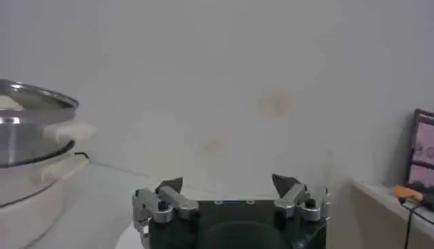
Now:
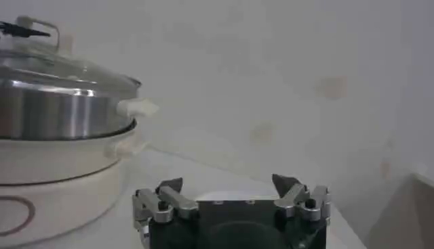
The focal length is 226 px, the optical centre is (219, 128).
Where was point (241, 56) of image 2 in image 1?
[191, 73]
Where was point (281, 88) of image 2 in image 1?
[230, 103]
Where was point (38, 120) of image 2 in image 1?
out of view
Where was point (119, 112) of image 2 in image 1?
[45, 138]
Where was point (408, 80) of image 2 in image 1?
[341, 96]
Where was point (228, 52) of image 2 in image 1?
[179, 69]
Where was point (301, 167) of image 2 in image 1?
[252, 178]
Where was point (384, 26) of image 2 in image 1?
[318, 49]
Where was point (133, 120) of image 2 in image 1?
[70, 141]
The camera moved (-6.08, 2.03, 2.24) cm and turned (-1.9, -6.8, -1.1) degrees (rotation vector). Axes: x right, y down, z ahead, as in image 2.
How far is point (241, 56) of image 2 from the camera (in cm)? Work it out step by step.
In image 1: (191, 73)
Lens distortion: small
Corrected for the turn = (191, 73) rotated by (1.9, 6.8, 1.1) degrees = (219, 65)
Shift in x = 219 - 241 = -22 px
Pixels from centre = 219 - 219 = 0 px
Depth = (focal length · move right - pixels from centre · move ahead) / shift = (226 · (-6.08) - 0 · 2.24) / (-22) = (-1374.08 - 0) / (-22) = -1374.08 / (-22) = 62.5 cm
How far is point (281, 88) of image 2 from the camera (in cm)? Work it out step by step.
In image 1: (230, 103)
Lens distortion: small
Corrected for the turn = (230, 103) rotated by (1.9, 6.8, 1.1) degrees = (258, 95)
Shift in x = 258 - 281 = -23 px
Pixels from centre = 258 - 219 = 39 px
Depth = (focal length · move right - pixels from centre · move ahead) / shift = (226 · (-6.08) - 39 · 2.24) / (-23) = (-1374.08 - 87.36) / (-23) = -1461.44 / (-23) = 63.5 cm
